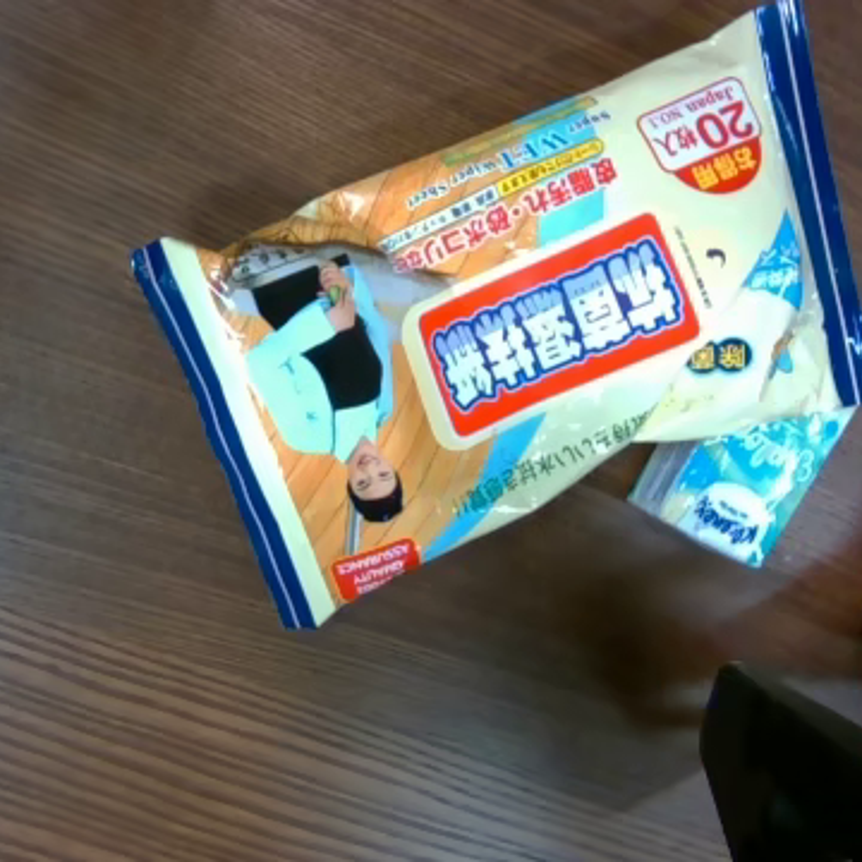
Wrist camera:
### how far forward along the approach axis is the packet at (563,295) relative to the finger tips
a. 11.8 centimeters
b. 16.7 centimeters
b.

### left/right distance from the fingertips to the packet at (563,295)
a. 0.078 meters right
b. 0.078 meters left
a.

